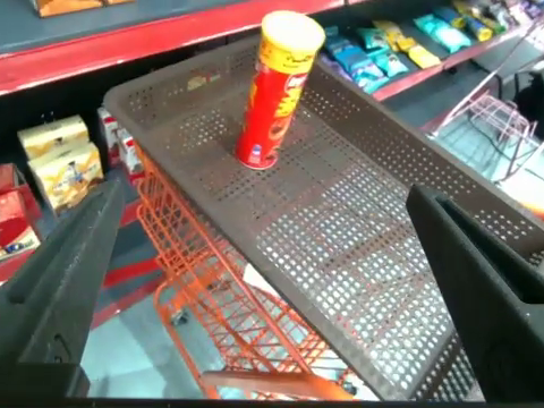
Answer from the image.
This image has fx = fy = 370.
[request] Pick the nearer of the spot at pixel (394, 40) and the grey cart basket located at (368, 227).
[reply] grey cart basket located at (368, 227)
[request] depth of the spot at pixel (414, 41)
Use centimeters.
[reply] 132.5
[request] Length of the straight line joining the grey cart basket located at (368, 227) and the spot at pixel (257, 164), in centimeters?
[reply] 18.2
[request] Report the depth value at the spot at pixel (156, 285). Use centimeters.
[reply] 108.4
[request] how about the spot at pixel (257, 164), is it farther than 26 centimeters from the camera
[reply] yes
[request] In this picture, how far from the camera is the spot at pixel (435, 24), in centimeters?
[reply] 140.3
